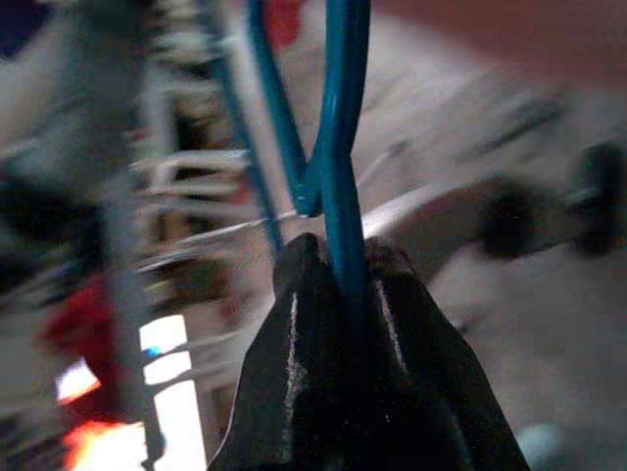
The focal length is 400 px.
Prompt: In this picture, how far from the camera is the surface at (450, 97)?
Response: roughly 83.8 cm

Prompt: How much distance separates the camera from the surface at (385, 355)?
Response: roughly 6.2 cm

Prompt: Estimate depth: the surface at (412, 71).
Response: roughly 90.1 cm

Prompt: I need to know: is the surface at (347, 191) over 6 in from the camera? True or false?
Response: false

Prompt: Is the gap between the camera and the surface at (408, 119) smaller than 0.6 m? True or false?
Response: false

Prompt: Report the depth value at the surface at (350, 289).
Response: roughly 7.2 cm

